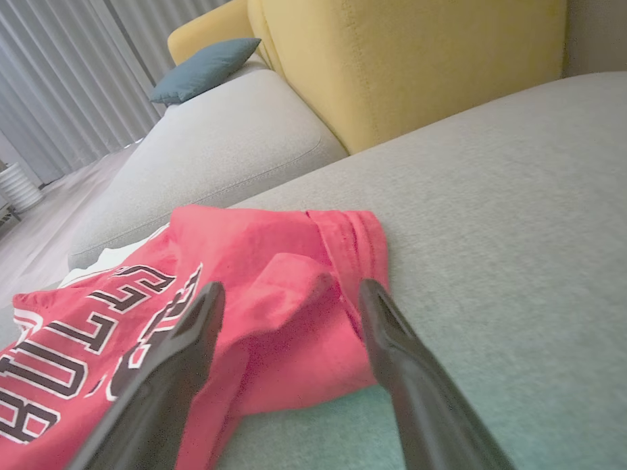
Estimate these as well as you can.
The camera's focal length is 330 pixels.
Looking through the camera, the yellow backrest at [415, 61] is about 45.2 cm away.
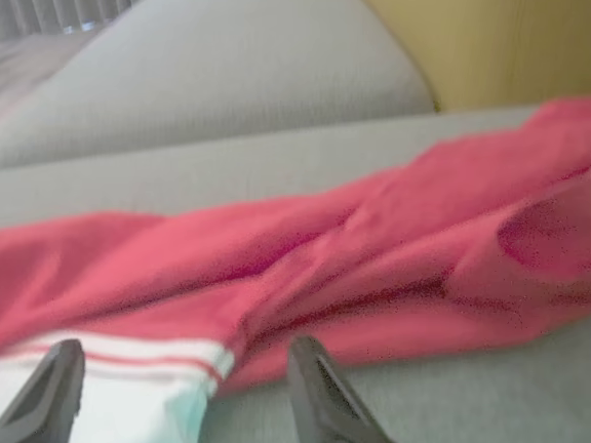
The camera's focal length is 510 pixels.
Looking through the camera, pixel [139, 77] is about 66.9 cm away.
